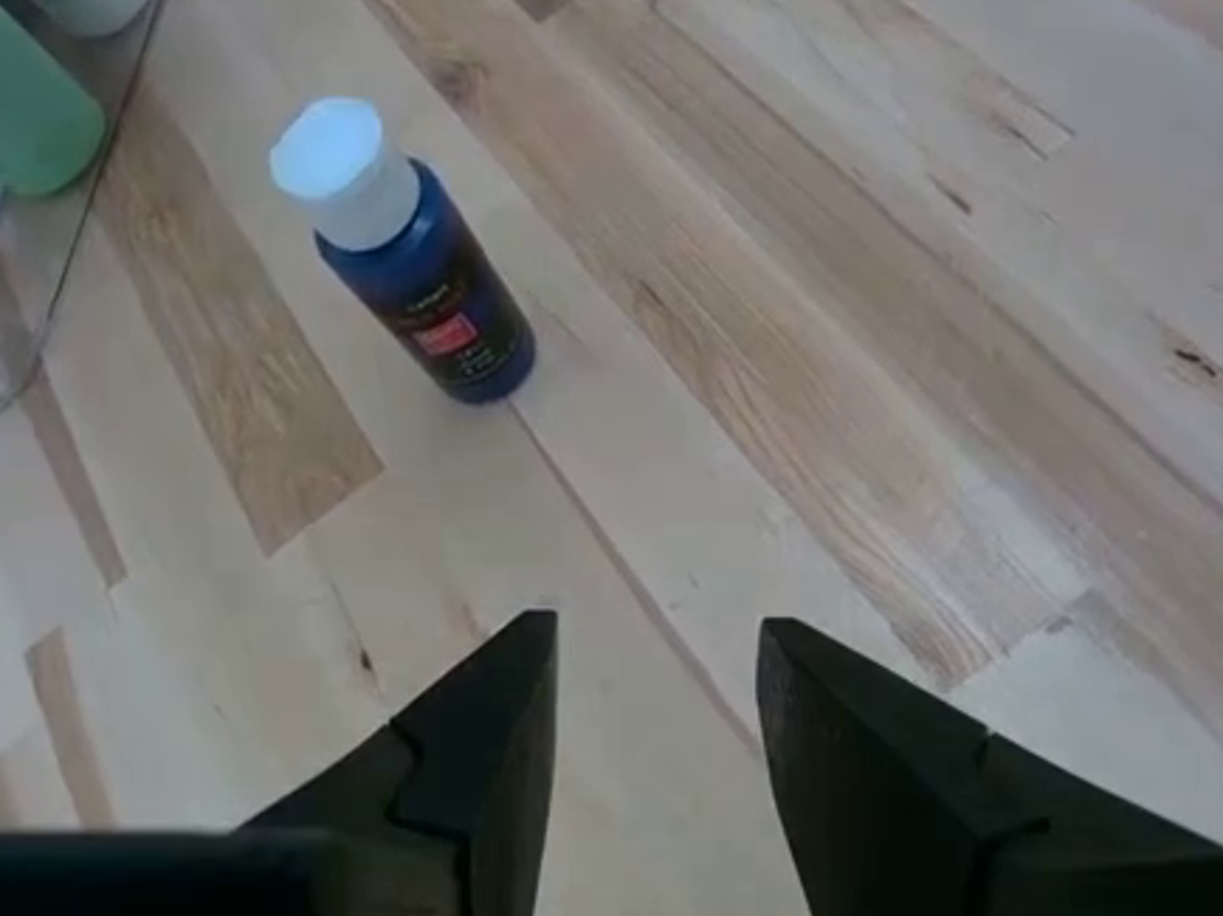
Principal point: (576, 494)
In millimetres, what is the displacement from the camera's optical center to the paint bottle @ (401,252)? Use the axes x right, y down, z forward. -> (-41, -57, 212)
